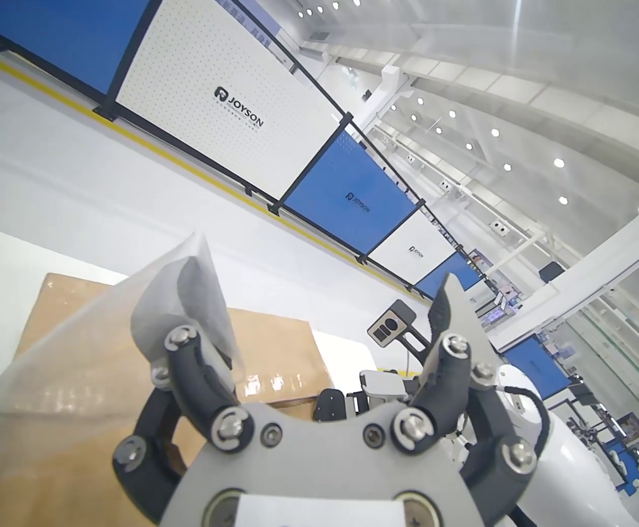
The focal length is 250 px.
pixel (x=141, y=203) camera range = 138 centimetres.
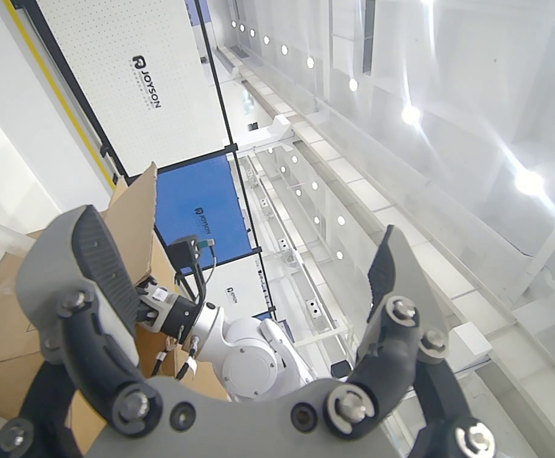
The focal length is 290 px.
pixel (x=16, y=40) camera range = 143 centimetres.
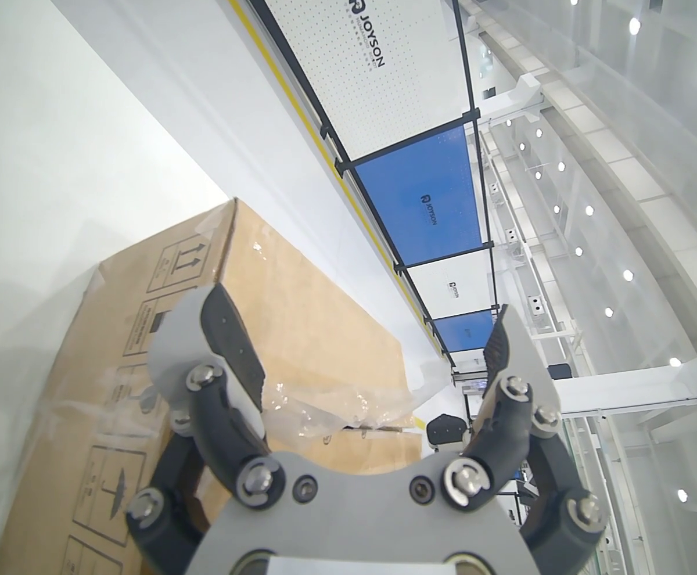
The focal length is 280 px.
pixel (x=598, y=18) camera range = 394 centimetres.
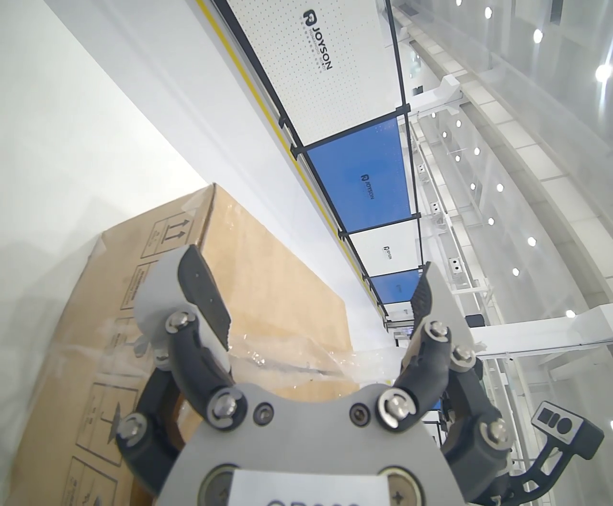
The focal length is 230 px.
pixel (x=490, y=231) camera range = 581 centimetres.
